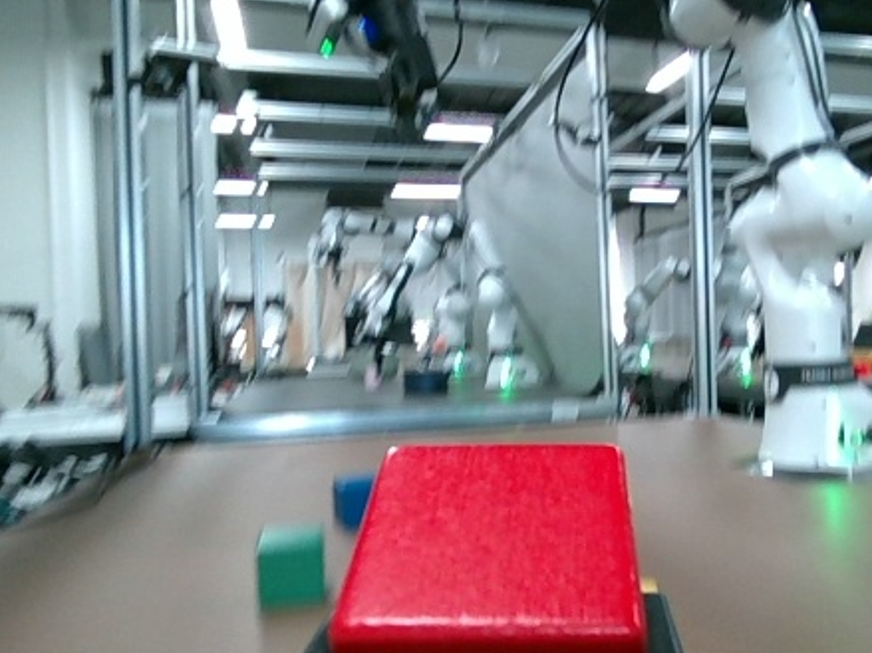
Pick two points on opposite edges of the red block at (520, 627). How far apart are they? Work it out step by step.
Real size ≈ 4.6 cm
Edges: (330, 627), (644, 627)
Size in pixels = 644 - 330 = 314 px
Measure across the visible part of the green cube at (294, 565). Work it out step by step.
Real size ≈ 4.7 cm
Edges: (259, 568), (322, 564)
Size in pixels = sqrt((322 - 259)^2 + (568 - 564)^2) = 63 px
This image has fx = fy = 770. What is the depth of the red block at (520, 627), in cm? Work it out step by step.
Depth = focal length * real size / size in pixels = 770 * 4.6 / 314 = 11.3 cm
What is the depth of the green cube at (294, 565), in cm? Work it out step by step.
Depth = focal length * real size / size in pixels = 770 * 4.7 / 63 = 57.4 cm
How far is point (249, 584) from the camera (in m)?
0.649
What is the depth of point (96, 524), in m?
0.893
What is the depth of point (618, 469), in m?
0.142
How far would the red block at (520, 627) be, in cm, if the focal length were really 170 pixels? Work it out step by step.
Depth = focal length * real size / size in pixels = 170 * 4.6 / 314 = 2.5 cm
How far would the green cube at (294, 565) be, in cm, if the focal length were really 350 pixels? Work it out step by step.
Depth = focal length * real size / size in pixels = 350 * 4.7 / 63 = 26.1 cm
